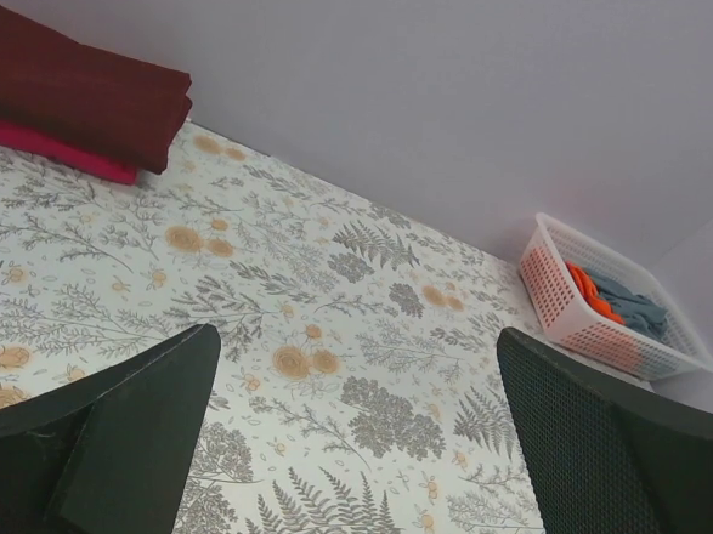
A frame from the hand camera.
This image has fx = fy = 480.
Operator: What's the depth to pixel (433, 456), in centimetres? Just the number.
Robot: 49.1
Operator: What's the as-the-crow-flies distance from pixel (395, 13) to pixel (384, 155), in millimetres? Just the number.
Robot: 211
